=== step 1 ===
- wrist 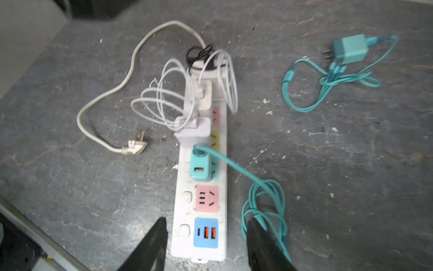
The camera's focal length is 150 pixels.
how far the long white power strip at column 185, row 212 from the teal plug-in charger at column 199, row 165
8 centimeters.
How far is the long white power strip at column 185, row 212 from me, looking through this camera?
22 centimeters.
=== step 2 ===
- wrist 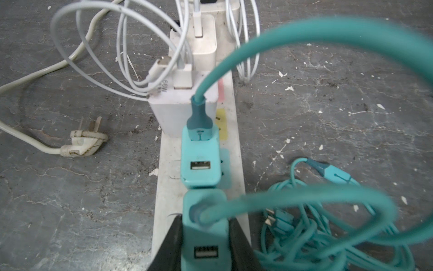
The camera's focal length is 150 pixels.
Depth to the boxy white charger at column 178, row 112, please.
11 centimeters.
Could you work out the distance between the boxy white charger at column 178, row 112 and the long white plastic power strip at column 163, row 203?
7 centimeters.
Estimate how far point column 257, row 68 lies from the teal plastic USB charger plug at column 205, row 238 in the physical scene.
21 centimeters.
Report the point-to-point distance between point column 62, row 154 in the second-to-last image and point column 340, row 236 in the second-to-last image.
51 centimeters.
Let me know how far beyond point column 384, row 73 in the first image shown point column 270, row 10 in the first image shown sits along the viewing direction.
6 centimeters.
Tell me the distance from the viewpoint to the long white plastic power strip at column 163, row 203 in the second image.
13 centimeters.
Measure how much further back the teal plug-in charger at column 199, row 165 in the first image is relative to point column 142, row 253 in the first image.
14 centimeters.
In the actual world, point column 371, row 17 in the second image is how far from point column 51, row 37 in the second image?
54 centimeters.
